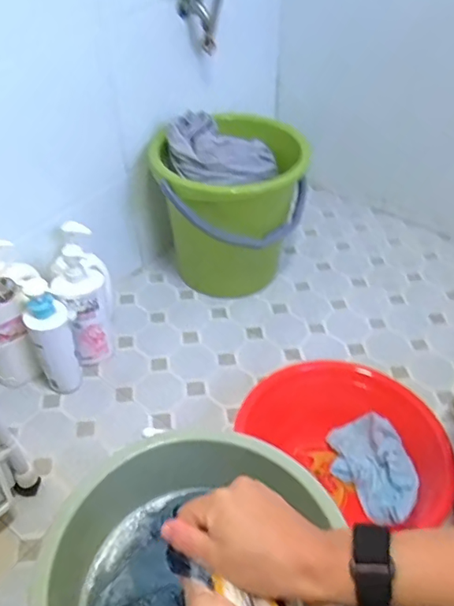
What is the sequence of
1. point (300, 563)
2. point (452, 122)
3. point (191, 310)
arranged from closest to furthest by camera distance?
point (300, 563)
point (191, 310)
point (452, 122)

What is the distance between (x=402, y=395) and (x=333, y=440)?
142 mm

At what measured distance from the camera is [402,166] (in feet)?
5.748

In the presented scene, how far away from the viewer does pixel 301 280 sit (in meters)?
1.257

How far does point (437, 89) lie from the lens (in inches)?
56.36

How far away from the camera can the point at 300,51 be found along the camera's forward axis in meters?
1.626

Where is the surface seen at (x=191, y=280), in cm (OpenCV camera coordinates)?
(-8.5, -5.4, 123.6)

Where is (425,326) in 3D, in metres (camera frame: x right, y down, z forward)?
(0.436, 0.052, 1.166)

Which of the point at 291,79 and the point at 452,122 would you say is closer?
the point at 452,122

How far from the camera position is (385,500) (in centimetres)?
84.4

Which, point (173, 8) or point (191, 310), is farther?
point (191, 310)

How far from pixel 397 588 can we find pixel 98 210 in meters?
0.995

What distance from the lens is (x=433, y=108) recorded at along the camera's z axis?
1.492 metres

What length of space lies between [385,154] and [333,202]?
0.419 m

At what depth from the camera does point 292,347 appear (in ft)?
3.654

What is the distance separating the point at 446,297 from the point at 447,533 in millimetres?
976

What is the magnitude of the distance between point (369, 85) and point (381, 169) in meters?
0.317

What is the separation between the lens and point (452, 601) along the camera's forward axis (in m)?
0.326

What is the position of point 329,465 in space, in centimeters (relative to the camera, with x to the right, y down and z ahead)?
(17.7, 28.2, 91.6)

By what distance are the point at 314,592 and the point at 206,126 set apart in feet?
3.175

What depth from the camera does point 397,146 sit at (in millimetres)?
1696

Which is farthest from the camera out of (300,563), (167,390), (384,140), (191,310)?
(384,140)

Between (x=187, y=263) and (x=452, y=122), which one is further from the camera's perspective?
(x=452, y=122)
